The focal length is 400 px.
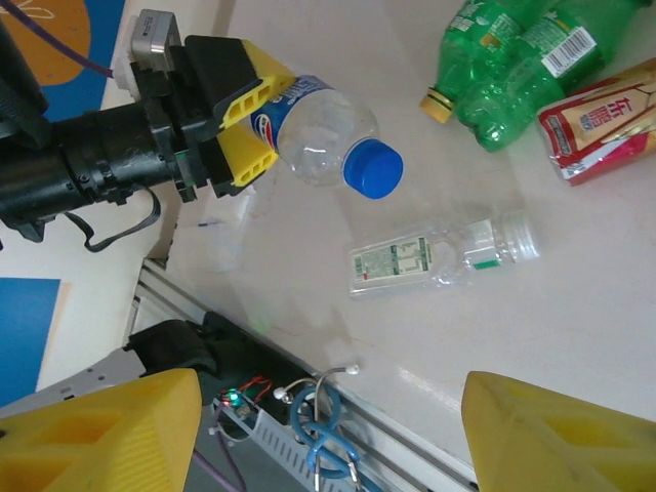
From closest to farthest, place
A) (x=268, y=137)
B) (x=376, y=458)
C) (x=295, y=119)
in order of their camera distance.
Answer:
(x=295, y=119)
(x=268, y=137)
(x=376, y=458)

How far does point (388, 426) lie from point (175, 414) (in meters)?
0.361

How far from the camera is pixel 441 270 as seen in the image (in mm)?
322

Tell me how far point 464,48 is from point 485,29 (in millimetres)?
20

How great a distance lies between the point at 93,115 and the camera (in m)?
0.257

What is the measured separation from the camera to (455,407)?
1.178 feet

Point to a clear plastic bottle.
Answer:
[320,132]

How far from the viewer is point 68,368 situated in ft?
2.185

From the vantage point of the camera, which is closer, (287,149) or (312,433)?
(287,149)

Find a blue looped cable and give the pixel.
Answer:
[330, 432]

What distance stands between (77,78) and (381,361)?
0.559m

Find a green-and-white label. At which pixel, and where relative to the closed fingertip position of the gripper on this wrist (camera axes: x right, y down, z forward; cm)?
[398,261], offset (6.0, -2.0, 24.8)

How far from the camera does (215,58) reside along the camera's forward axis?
24.5 cm

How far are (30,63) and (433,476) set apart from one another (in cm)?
67.4

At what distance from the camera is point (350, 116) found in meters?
0.229

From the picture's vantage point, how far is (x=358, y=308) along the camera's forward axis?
17.04 inches

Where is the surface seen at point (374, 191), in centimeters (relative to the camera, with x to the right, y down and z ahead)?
(2.6, -3.0, 22.0)

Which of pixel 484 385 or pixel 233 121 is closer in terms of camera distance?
pixel 484 385

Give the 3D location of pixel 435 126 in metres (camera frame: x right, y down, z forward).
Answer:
(0.108, -0.119, 0.399)

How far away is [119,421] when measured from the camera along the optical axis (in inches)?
2.67
